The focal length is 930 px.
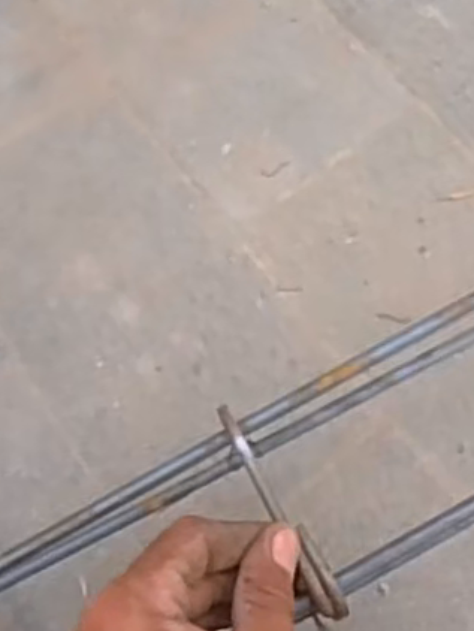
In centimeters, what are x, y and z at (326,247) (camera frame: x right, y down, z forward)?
(5.6, -4.2, 57.4)

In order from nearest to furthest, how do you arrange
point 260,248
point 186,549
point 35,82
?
point 186,549 → point 260,248 → point 35,82

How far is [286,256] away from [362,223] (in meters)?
0.052

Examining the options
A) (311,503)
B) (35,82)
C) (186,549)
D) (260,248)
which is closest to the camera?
(186,549)

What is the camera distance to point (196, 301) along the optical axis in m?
0.570

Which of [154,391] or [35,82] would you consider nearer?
[154,391]

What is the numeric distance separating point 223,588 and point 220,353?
203 millimetres

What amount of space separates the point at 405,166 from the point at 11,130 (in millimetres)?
261

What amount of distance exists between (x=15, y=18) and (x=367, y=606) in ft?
1.475

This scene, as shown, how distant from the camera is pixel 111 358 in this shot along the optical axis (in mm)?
564

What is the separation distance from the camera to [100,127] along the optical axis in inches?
24.23

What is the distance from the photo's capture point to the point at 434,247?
0.564m

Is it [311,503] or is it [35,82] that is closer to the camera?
[311,503]

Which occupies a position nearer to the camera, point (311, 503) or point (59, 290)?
point (311, 503)

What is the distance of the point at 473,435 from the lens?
1.740ft

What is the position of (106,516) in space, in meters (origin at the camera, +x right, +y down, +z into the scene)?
(-0.058, 0.089, 0.433)

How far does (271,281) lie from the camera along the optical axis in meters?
0.571

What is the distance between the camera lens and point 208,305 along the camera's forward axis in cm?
56.9

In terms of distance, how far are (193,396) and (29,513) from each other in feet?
0.363

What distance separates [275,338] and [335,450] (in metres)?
0.076

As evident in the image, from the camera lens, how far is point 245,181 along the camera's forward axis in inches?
23.16

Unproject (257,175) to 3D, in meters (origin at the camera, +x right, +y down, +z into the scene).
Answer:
(0.013, -0.089, 0.589)

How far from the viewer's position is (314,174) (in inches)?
23.07
